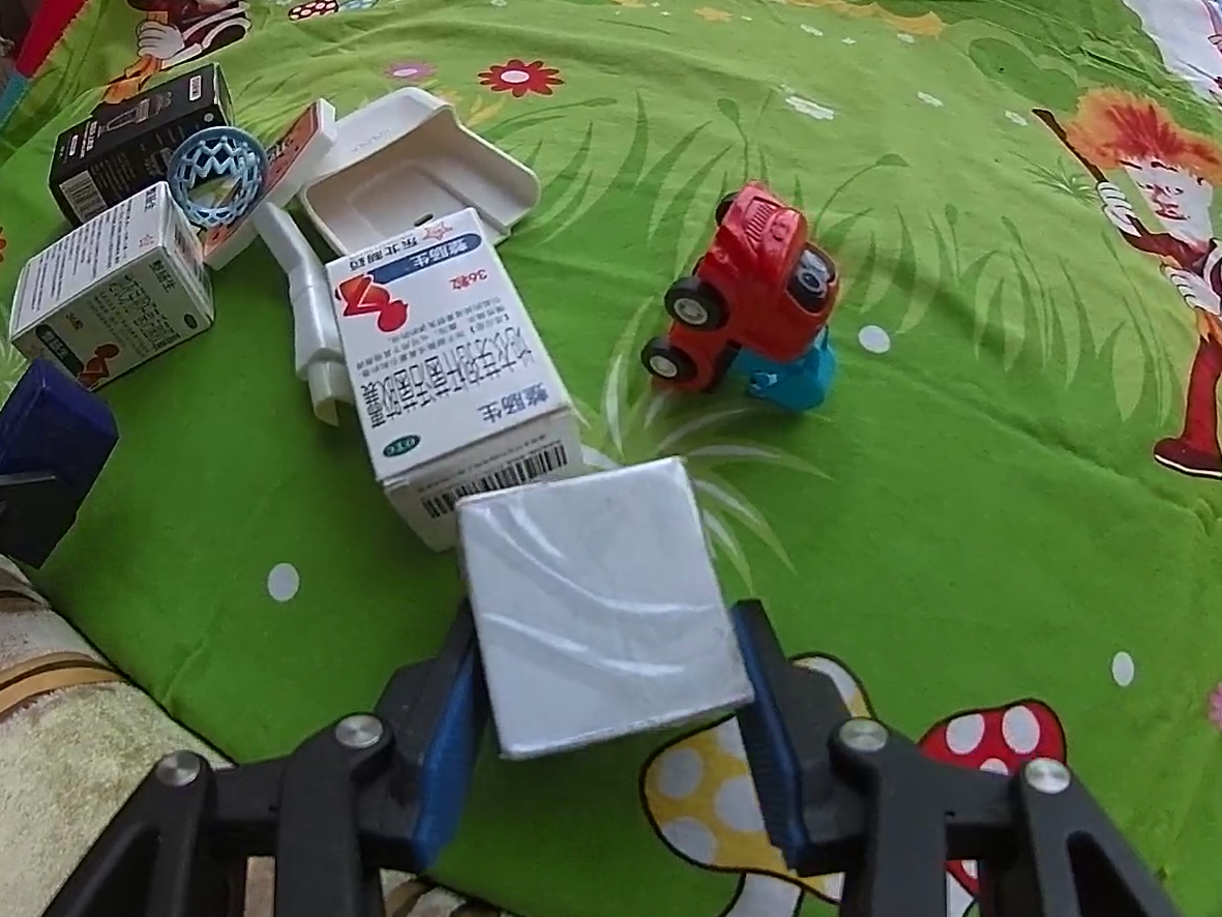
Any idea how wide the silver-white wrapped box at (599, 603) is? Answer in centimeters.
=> approx. 3.9 cm
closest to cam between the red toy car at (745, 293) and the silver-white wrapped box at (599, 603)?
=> the silver-white wrapped box
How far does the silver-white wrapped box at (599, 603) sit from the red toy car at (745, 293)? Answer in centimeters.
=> approx. 7.1 cm
